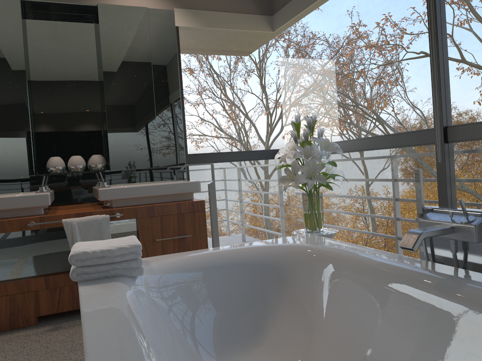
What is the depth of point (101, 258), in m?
1.853
